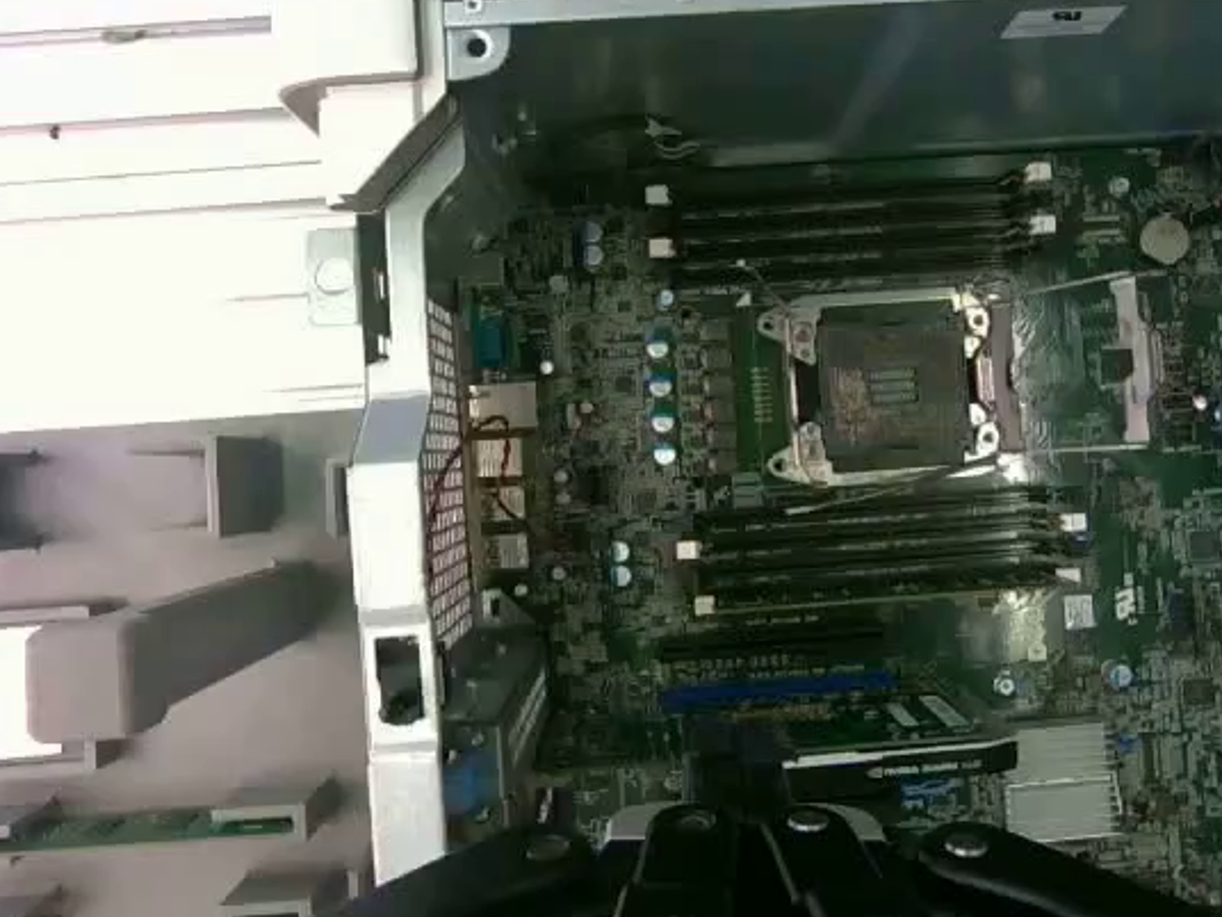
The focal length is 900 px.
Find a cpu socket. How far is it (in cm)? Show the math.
Pixel: (897, 393)
Endpoints: (788, 393), (1006, 375)
Size in pixels = √((1006 - 788)² + (393 - 375)²) = 219 px
True size ≈ 8.8 cm
Distance = focal length · true size / size in pixels = 900 · 8.8 / 219 = 36.2 cm
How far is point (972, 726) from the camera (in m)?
0.296
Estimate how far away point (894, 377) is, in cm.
35.9
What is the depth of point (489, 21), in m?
0.211
